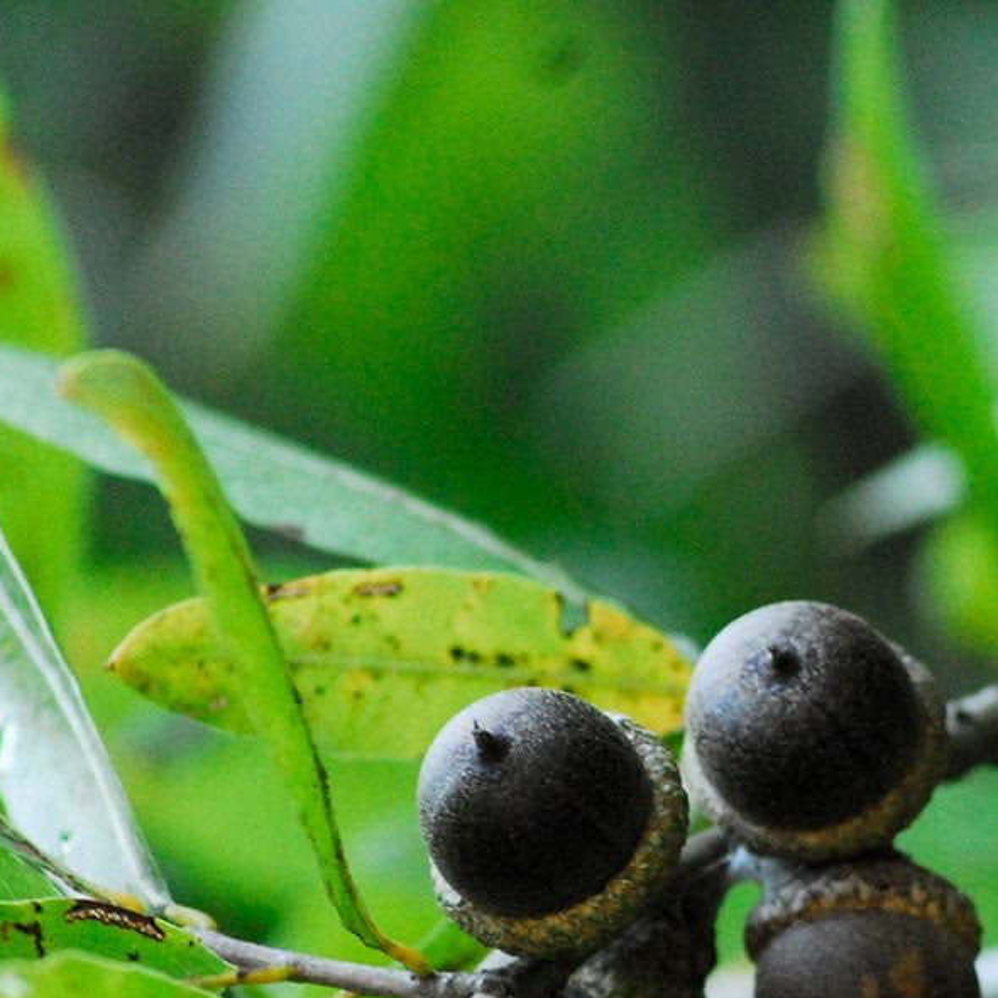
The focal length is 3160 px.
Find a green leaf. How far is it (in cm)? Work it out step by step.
Location: (232, 609)
Endpoints: (107, 350), (403, 963)
Span in the image = √((403 − 107)² + (963 − 350)²) = 681 px
True span ≈ 2.9 cm
Distance from the camera = focal length × true span / span in the image = 3160 × 2.9 / 681 = 13.5 cm
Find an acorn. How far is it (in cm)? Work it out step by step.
Location: (548, 821)
Endpoints: (442, 728), (647, 905)
Span in the image = √((647 − 442)² + (905 − 728)²) = 271 px
True span ≈ 1.2 cm
Distance from the camera = focal length × true span / span in the image = 3160 × 1.2 / 271 = 14.0 cm
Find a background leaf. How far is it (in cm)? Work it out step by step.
Location: (411, 655)
Endpoints: (110, 660), (677, 655)
Span in the image = √((677 − 110)² + (660 − 655)²) = 567 px
True span ≈ 2.8 cm
Distance from the camera = focal length × true span / span in the image = 3160 × 2.8 / 567 = 15.6 cm
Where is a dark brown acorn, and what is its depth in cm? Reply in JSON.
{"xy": [866, 985], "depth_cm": 14.2}
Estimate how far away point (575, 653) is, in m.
0.16
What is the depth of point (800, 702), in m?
0.14
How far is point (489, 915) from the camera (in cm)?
14.2
